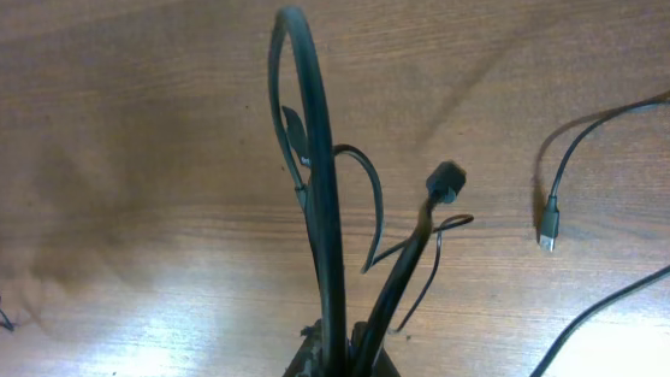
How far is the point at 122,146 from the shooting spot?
1.581 ft

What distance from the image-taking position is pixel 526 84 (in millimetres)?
339

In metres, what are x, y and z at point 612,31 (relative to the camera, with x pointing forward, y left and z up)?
(0.317, -0.230, 0.130)

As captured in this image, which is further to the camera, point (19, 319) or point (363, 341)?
point (19, 319)

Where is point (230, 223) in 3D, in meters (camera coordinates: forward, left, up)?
(0.441, 0.117, -0.039)

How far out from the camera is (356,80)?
1.268ft

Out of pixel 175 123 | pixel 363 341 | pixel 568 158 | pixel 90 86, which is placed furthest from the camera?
pixel 90 86

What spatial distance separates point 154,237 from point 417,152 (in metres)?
0.33

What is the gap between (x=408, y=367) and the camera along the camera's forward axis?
0.39 m

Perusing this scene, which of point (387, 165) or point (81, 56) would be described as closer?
point (387, 165)

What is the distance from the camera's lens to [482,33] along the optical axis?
0.35 meters

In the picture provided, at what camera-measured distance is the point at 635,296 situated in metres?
0.32

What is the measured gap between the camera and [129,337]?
0.50 m

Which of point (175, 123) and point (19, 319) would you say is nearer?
point (175, 123)

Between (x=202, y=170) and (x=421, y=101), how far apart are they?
25.3cm

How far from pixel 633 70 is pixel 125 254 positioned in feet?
1.86

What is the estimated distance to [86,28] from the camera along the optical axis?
1.604 ft

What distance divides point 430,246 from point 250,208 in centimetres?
19.6

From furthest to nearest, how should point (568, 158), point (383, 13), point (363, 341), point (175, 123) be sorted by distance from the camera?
1. point (175, 123)
2. point (383, 13)
3. point (568, 158)
4. point (363, 341)

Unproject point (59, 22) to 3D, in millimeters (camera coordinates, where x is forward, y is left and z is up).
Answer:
(502, 347, 209)

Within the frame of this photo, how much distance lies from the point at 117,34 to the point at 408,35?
13.72 inches

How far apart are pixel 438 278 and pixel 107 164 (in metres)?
0.42

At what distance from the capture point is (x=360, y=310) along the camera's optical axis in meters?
0.40
